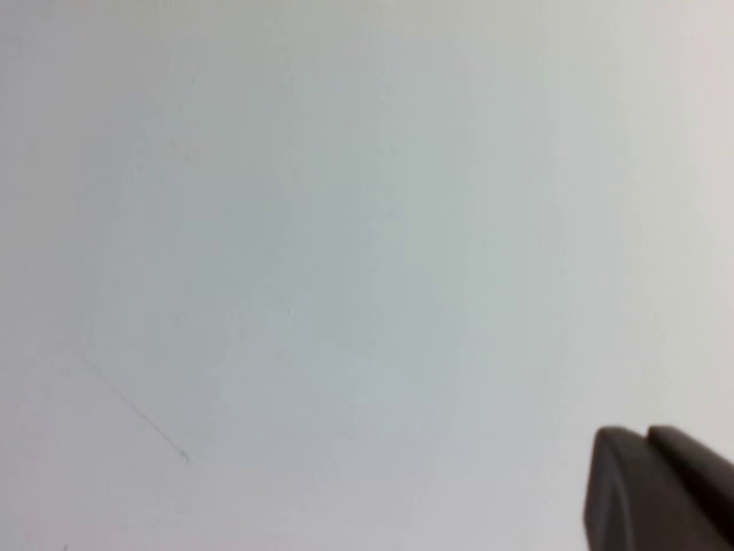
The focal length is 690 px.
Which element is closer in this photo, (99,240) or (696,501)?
(696,501)

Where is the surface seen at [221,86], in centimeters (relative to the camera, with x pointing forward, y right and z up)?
(36.1, -7.4, 10.5)

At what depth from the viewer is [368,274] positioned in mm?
368

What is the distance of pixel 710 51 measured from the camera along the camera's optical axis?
360 mm

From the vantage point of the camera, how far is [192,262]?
0.37 m

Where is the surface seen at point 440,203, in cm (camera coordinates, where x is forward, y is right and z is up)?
(36.6, 4.0, 4.6)

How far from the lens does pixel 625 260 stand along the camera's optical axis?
1.209 ft

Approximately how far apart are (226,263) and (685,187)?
243mm

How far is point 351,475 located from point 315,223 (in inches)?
5.40

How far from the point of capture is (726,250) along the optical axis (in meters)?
0.37

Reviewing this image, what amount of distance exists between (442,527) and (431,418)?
0.06 m

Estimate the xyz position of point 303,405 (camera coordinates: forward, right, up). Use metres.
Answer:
(0.373, -0.033, -0.062)

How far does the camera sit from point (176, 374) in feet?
1.22

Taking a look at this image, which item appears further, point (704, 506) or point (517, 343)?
point (517, 343)

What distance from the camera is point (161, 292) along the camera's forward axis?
1.209 feet

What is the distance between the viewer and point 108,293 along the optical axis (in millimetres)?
369

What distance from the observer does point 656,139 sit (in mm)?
363

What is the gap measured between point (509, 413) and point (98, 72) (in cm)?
27.9

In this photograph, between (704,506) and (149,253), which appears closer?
(704,506)

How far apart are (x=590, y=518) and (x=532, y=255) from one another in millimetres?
261

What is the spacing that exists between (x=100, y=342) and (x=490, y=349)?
207mm
